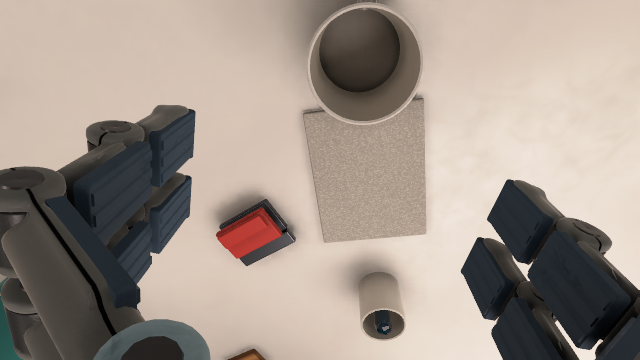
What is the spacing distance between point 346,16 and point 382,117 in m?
0.112

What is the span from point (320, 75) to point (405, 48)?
7.5cm

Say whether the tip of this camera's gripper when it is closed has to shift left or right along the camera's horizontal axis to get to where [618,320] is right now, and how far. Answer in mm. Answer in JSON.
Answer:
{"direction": "right", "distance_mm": 69}

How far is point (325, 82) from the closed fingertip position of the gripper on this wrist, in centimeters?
19.9

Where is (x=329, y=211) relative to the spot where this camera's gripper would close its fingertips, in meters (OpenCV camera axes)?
(0.003, 0.029, 0.265)

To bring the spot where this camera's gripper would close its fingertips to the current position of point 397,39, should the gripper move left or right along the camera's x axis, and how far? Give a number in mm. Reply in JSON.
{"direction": "right", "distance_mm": 62}

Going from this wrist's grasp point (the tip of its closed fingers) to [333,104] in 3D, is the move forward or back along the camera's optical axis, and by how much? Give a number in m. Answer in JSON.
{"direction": "forward", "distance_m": 0.143}

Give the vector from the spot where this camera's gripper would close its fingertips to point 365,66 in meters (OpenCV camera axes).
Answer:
(0.034, -0.113, 0.192)

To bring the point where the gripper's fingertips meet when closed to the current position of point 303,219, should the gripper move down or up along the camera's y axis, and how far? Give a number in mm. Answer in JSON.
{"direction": "down", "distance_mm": 39}

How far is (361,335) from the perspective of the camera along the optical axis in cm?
50.8

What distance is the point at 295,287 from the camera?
18.69 inches

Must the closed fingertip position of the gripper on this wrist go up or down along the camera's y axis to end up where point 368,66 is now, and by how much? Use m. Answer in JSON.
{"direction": "up", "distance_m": 0.113}

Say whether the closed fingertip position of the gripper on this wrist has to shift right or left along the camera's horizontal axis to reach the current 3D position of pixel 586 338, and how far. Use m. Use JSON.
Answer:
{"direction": "right", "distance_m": 0.060}

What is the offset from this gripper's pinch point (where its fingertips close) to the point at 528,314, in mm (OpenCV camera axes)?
(58, 36, -32)

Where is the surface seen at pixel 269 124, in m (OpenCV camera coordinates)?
(-0.052, -0.058, 0.377)

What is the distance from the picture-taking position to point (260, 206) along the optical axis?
1.355 feet

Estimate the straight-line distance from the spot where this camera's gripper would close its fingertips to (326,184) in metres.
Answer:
0.250

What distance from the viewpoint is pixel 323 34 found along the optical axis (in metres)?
0.330

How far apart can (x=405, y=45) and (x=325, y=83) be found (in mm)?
74

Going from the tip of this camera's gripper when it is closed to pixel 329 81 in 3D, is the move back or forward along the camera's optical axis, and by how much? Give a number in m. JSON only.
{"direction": "forward", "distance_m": 0.194}
